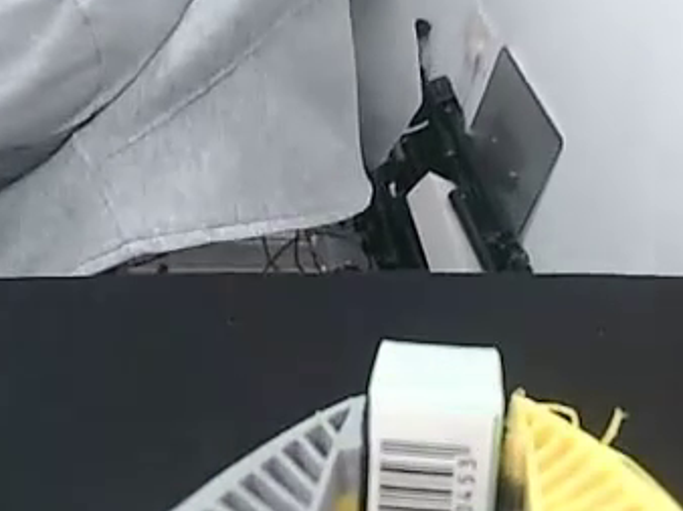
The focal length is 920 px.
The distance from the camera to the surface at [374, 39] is 78.3 cm.
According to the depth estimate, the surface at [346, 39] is 67.6 cm from the camera.
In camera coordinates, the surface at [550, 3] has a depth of 115.9 cm.
